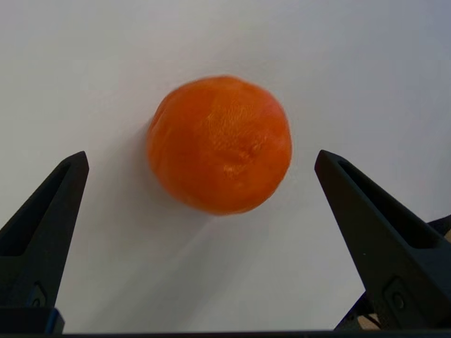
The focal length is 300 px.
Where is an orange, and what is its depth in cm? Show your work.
Pixel: (218, 145)
Opposite edges: (191, 206), (248, 82)
Apparent size = √((248 − 191)² + (206 − 82)²) = 136 px
Real size ≈ 6.4 cm
Distance from the camera = focal length × real size / apparent size = 300 × 6.4 / 136 = 14.1 cm
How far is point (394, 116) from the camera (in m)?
0.249
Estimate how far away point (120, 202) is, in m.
0.192
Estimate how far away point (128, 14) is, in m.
0.186
